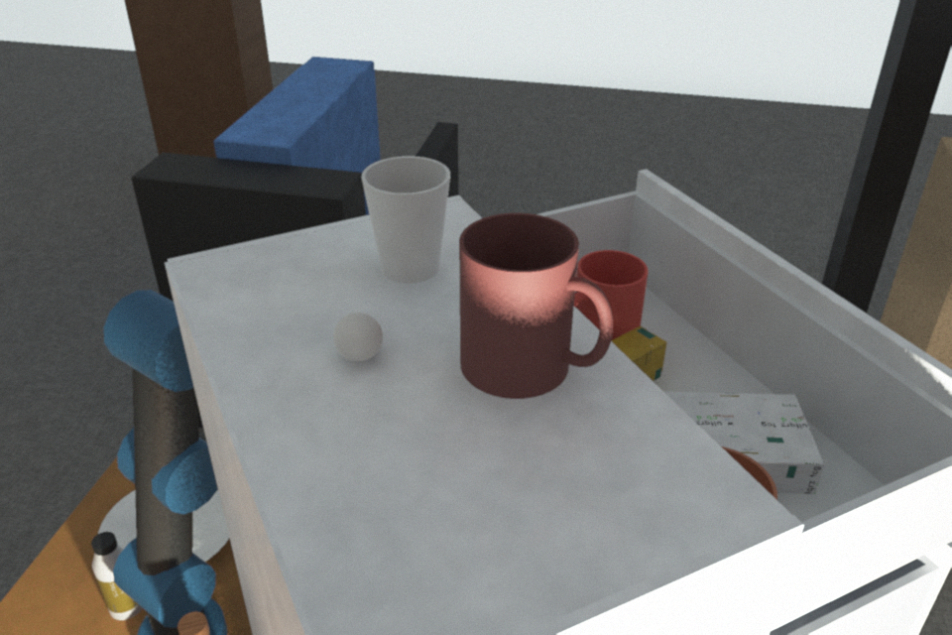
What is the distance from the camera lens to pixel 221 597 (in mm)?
1226

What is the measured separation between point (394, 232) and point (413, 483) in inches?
10.18

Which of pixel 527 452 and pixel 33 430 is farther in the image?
pixel 33 430

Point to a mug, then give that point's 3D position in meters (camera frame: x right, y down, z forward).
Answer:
(523, 305), at (0.034, -0.009, 0.616)

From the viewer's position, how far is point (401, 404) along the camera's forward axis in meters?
0.660

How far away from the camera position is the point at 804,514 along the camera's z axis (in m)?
0.760

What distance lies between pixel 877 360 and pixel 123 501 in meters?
1.106

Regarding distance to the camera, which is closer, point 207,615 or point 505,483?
point 505,483

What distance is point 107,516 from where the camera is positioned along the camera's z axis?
1.320 meters

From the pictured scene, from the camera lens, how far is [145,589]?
104.4 centimetres

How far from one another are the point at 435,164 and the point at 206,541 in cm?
79.3

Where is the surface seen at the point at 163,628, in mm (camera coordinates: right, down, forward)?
(-398, 396, 1096)

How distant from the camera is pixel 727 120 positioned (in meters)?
4.879

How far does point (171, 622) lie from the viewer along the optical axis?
3.469 ft

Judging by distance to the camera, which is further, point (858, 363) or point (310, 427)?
point (858, 363)

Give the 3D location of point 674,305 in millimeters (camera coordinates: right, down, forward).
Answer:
(235, -15, 1017)

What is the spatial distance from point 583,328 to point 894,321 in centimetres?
177.7

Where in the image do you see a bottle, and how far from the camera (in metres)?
[104, 575], 1.142 metres

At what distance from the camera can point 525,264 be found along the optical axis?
0.695 meters
